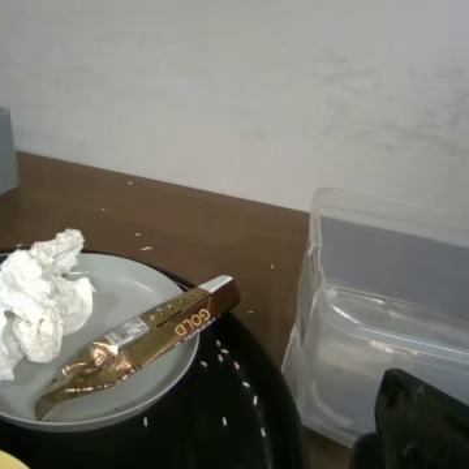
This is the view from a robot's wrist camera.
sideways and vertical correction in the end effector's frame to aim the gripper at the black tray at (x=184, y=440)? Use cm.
Shift 0.6 cm right and 16.4 cm down.

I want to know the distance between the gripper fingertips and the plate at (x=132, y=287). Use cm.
30.2 cm from the fingertips.

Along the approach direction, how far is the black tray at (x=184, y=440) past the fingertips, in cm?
Still 12.1 cm.

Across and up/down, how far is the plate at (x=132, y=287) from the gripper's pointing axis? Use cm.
Move the gripper 4.0 cm left and 13.8 cm down.

